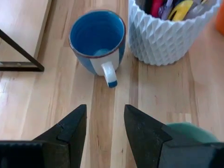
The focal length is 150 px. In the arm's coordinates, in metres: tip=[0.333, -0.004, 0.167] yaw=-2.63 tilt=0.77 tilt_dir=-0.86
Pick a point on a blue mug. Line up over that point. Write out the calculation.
Blue mug: pixel (97, 39)
Where the gripper would land: (119, 134)
Gap right in the picture: about -0.026 m
Gap up in the picture: about 0.165 m
Picture right, in the arm's axes = (cos(yaw), sin(yaw)) = (cos(-2.63), sin(-2.63)) = (-0.872, -0.490)
Picture up, in the arm's axes = (-sin(yaw), cos(yaw)) = (0.490, -0.872)
Move = gap right * picture right + gap up * picture up = -0.026 * (-0.872, -0.490) + 0.165 * (0.490, -0.872) = (0.104, -0.131) m
Goal = tip + move = (0.333, -0.004) + (0.104, -0.131) = (0.437, -0.135) m
Length of the move = sqrt(0.104^2 + (-0.131)^2) = 0.167 m
Lined up already (within 0.02 m)? 0.167 >= 0.02, so no
